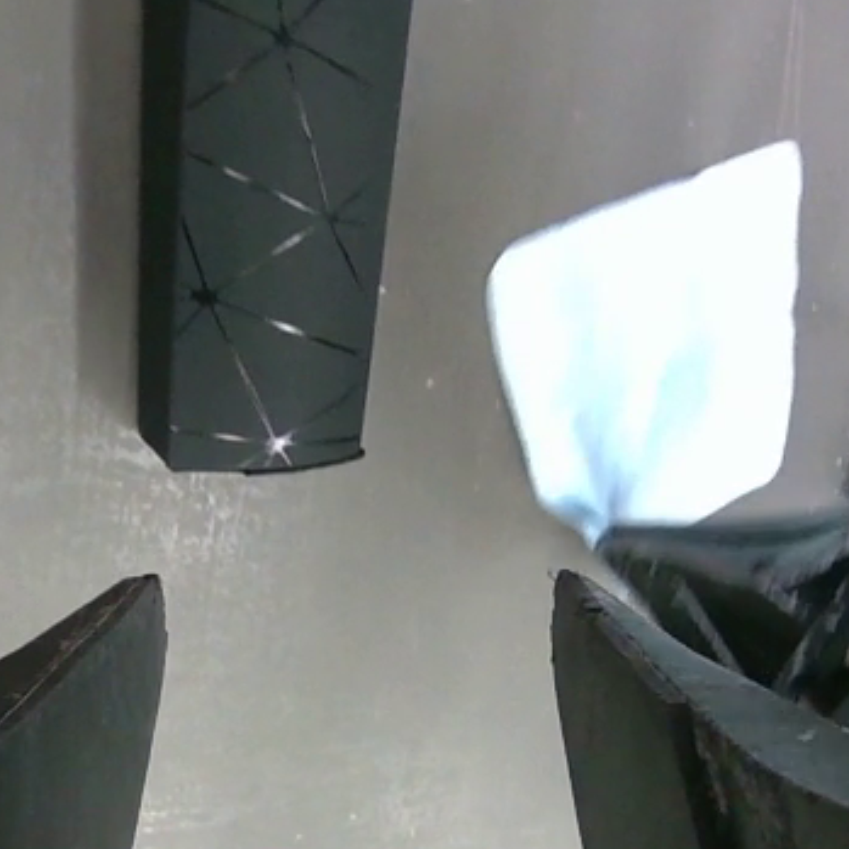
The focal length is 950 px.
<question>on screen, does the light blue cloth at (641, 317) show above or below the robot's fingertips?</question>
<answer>The light blue cloth at (641, 317) appears above the robot's fingertips in the image.</answer>
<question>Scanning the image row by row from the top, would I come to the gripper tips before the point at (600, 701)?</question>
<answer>Yes.</answer>
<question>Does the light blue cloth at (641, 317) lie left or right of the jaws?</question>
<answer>To grasp the light blue cloth at (641, 317), the jaws have to slide right.</answer>
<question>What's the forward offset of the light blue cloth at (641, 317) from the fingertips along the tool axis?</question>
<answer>Along the tool axis, the light blue cloth at (641, 317) sits beyond the tool tip by 16.7 centimetres.</answer>
